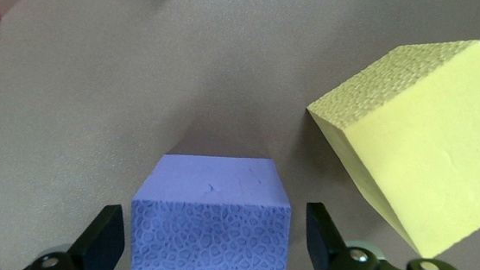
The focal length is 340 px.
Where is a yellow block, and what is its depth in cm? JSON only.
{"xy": [418, 127], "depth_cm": 11.9}
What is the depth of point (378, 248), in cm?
18.4
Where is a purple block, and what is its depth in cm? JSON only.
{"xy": [211, 216], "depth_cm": 12.4}
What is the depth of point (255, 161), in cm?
17.6
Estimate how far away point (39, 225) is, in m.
0.18
